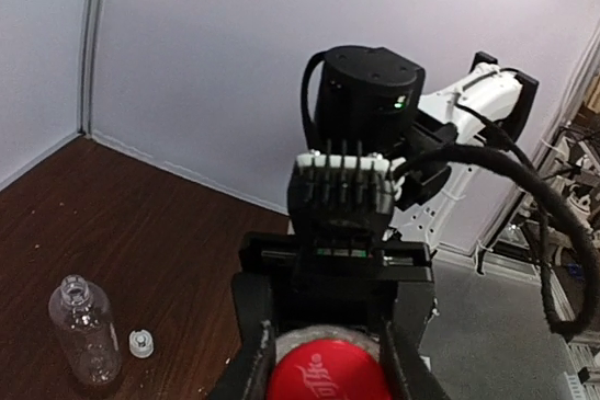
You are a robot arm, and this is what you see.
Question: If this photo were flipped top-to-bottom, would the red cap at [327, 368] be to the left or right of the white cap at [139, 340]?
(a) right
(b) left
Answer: (a)

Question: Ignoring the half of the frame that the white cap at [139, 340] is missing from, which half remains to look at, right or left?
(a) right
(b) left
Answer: (b)

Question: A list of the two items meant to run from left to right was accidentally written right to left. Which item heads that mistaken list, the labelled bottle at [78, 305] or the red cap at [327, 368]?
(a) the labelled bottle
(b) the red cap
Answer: (b)

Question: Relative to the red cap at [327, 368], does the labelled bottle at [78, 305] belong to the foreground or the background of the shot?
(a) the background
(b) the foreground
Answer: (a)

